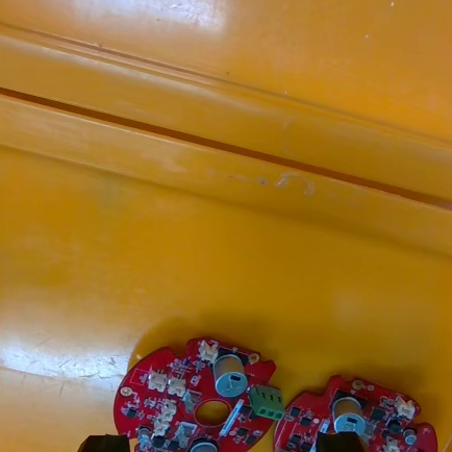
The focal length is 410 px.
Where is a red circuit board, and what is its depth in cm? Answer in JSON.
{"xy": [135, 407], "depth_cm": 22.0}
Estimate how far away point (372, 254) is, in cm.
20.4
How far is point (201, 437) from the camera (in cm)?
23.3
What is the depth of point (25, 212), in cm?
19.8
